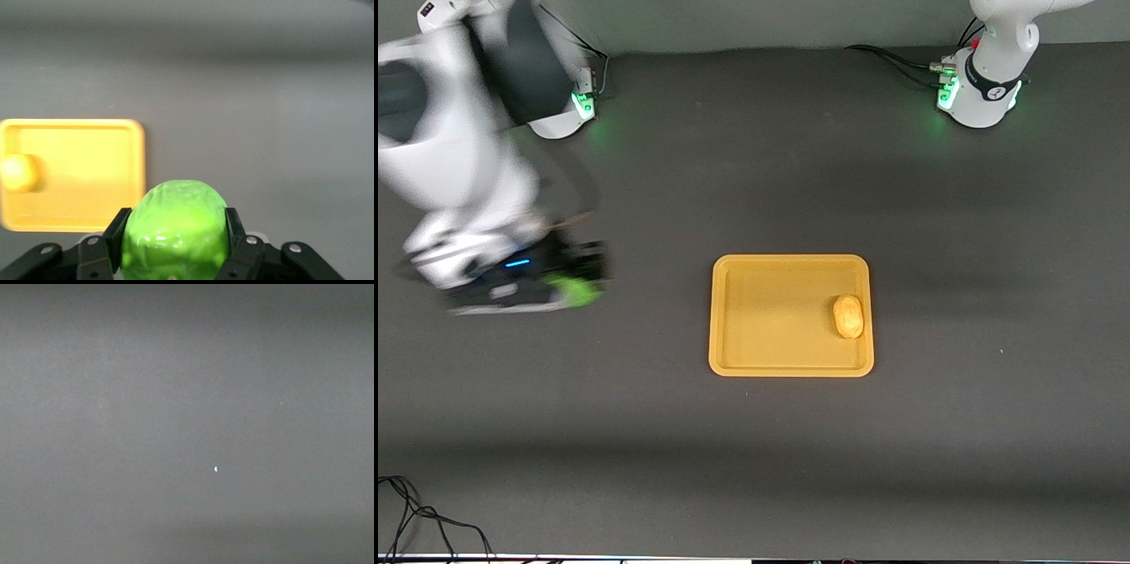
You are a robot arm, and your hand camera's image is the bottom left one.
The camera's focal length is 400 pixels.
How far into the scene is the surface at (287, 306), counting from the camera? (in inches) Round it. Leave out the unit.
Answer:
21
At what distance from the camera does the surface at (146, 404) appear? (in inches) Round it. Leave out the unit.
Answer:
21
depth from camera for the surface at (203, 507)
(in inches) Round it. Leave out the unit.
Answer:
21
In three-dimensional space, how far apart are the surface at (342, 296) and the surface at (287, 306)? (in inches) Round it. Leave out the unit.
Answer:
3
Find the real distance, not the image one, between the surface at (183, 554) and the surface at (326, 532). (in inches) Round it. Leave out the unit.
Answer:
8
